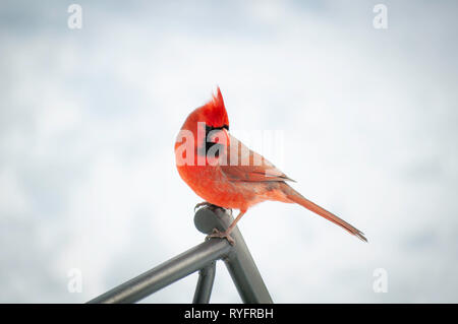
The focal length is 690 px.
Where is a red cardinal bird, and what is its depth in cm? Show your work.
Pixel: (232, 168)
Endpoints: (181, 131), (366, 241)
Size in the image = √((366 − 181)² + (241 − 131)²) = 215 px
Actual size ≈ 19.0 cm
Depth = focal length × actual size / size in the image = 690 × 19.0 / 215 = 61.0 cm
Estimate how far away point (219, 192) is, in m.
0.603
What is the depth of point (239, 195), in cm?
62.0
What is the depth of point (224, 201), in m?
0.607
